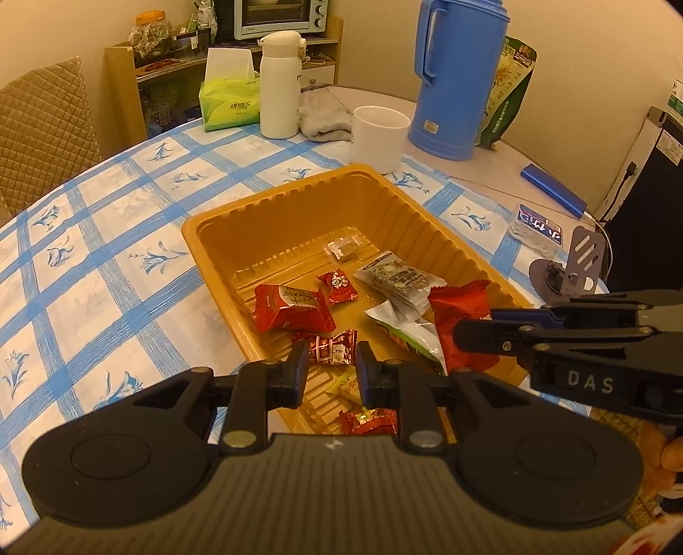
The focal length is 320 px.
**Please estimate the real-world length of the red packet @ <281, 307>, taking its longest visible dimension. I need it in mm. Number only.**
63

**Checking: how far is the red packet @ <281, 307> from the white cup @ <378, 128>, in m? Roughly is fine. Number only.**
0.28

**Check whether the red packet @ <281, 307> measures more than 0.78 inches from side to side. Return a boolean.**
True

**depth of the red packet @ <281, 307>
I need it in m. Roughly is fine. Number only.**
0.25

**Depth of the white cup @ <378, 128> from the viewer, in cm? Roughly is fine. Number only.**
39

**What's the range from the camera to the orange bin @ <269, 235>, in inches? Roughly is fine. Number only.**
12

